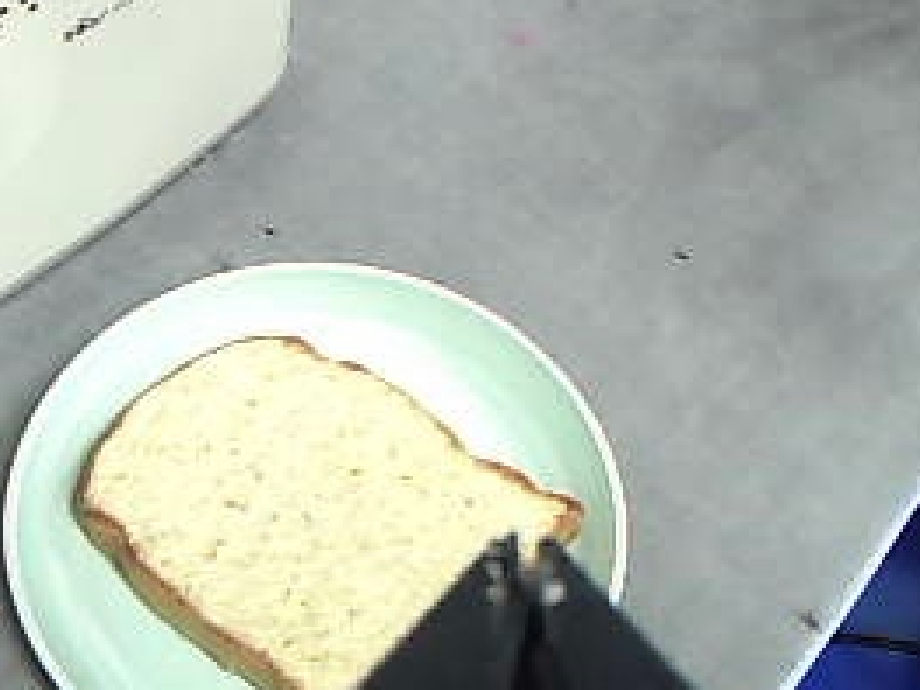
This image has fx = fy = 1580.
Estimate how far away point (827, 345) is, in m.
0.624
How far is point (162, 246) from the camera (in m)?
0.599
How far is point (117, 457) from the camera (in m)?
0.518
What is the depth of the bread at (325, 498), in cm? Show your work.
Actual span ≈ 11.1 cm
Endpoints: (201, 643), (412, 399)
Span in the image = √((412 − 201)² + (643 − 399)²) = 323 px
Depth = focal length × actual span / span in the image = 1580 × 11.1 / 323 = 54.3 cm
